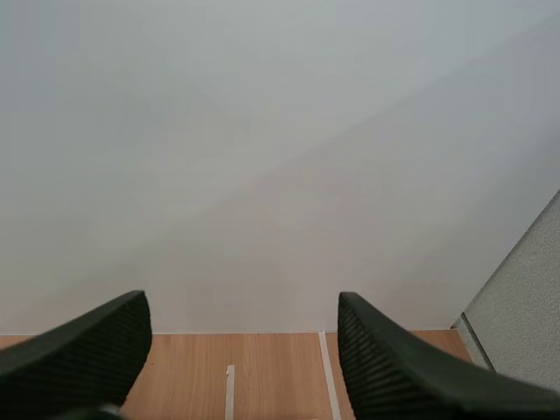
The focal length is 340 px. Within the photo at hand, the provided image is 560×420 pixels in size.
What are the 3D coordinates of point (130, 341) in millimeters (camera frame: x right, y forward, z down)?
(-44, 98, 37)

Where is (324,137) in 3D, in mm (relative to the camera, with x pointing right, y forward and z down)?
(44, 359, -80)

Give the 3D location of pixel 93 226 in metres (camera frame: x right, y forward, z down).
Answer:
(-0.233, 0.416, 0.016)

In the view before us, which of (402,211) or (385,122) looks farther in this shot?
(402,211)

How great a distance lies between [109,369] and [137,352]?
0.050 feet

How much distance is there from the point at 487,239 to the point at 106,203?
1.692 feet

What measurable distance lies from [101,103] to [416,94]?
0.305 meters

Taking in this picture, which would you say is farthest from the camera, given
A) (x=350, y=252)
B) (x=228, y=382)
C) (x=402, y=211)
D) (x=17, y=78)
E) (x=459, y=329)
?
(x=459, y=329)

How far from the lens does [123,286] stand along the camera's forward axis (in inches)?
19.68

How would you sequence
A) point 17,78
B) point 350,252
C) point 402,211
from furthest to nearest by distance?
point 350,252 → point 402,211 → point 17,78

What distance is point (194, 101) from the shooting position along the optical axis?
0.322 metres

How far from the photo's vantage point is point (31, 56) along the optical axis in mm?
285

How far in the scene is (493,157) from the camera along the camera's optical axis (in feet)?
1.288

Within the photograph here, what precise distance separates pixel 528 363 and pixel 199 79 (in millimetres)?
581

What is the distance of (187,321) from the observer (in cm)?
57.4

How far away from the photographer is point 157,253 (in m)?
0.457

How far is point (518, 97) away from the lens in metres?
0.346

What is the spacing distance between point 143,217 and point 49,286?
21.2cm

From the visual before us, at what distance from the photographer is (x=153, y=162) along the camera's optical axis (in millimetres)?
362

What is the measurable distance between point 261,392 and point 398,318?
0.902 feet

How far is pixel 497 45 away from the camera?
31.0cm

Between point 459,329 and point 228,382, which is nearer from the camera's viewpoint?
point 228,382

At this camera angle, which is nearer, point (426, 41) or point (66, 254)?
point (426, 41)
